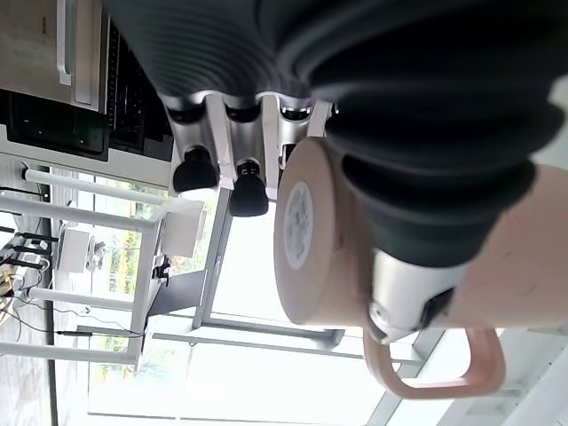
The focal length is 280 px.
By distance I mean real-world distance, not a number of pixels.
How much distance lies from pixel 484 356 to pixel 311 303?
9.0 cm

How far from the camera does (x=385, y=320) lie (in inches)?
3.36

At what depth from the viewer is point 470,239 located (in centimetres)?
6.1

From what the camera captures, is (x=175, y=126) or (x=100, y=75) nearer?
(x=175, y=126)

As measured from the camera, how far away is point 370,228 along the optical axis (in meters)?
0.081

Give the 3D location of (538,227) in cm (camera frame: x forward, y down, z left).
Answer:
(9.8, 0.0, -8.8)

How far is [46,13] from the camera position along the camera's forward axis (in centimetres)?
55.4

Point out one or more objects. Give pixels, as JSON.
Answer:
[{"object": "mug", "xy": [355, 257]}]

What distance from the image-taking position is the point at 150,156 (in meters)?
0.959

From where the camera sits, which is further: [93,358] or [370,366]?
[93,358]

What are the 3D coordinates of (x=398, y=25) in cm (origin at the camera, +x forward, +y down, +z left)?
(4.4, -3.2, -1.7)

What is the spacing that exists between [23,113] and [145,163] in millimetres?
358

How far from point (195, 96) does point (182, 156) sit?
0.035 m

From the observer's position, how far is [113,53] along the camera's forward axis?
0.624 m

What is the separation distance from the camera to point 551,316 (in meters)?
0.106

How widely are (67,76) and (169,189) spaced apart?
1.477ft

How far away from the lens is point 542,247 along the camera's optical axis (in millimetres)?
99

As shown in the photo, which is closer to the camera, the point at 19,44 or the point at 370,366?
the point at 370,366
